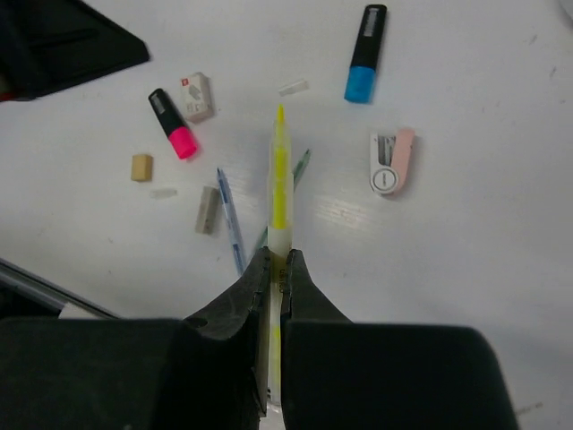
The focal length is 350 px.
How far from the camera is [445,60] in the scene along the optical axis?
0.35 meters

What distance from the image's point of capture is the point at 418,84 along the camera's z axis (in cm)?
35.2

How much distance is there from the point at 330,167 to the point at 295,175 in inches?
1.52

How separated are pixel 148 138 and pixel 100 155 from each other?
0.08 m

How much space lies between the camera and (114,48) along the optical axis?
21.5 centimetres

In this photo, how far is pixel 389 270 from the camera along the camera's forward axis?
34.0 cm

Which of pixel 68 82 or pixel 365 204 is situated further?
pixel 365 204

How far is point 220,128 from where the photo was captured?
422 millimetres

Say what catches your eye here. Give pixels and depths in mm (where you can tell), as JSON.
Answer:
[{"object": "thin yellow stick", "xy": [282, 179], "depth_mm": 130}, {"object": "short clear cap", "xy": [293, 88]}, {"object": "tan eraser", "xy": [141, 167], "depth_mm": 440}]

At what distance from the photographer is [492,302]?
1.012 feet

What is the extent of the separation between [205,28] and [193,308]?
1.149 feet

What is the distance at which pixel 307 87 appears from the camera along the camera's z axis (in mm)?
391

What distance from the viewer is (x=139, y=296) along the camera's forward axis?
431 millimetres

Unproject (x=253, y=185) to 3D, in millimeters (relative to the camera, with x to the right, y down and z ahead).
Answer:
(-46, -30, 398)

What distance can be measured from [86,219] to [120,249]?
76 millimetres

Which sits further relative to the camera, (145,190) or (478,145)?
(145,190)

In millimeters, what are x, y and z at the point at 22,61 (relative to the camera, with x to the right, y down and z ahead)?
(-138, -77, 176)

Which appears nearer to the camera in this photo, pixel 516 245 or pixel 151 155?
pixel 516 245
